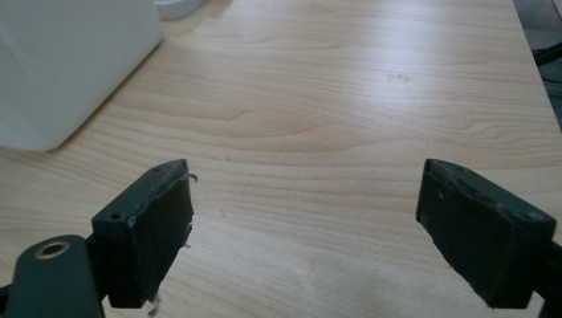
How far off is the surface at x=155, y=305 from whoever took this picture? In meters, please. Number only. 0.129
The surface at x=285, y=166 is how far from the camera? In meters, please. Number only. 0.173
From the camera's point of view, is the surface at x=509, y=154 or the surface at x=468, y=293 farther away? surface at x=509, y=154
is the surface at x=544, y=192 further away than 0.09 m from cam yes
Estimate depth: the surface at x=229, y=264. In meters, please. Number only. 0.138
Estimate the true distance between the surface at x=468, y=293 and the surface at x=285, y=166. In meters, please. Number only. 0.107
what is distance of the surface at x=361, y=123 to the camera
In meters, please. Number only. 0.190
